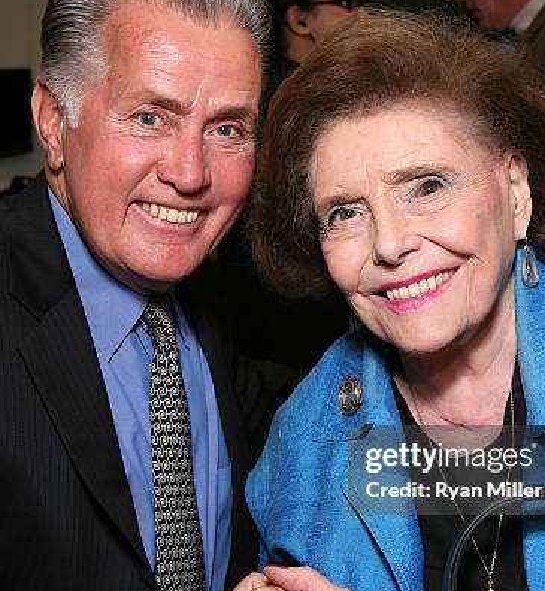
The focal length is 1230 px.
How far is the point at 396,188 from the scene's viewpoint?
5.73 ft

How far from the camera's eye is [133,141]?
71.7 inches

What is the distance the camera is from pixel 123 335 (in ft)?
6.22

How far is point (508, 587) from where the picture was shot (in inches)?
67.4

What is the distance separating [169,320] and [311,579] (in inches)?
22.1

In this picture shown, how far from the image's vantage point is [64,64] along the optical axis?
1.87m

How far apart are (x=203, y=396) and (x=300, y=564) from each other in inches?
14.0

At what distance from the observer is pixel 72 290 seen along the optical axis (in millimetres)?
1842

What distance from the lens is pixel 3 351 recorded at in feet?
5.64

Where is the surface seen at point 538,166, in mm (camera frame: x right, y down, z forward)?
(410, -199, 1891)

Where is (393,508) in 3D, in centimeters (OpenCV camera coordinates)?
(18, 31, 178)

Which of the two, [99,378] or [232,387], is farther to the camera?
[232,387]

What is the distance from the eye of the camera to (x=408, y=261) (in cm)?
173

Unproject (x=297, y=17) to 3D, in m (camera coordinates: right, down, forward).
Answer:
(0.08, -0.83, 3.68)

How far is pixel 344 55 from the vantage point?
1807 millimetres

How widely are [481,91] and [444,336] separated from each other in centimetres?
36

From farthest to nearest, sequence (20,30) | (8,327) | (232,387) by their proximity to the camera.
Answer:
(20,30)
(232,387)
(8,327)

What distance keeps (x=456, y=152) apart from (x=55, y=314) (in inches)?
24.5

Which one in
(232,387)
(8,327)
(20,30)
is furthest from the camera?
(20,30)

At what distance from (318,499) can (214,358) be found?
1.20 feet

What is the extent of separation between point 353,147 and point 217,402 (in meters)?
0.53

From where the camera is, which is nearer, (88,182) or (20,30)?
(88,182)
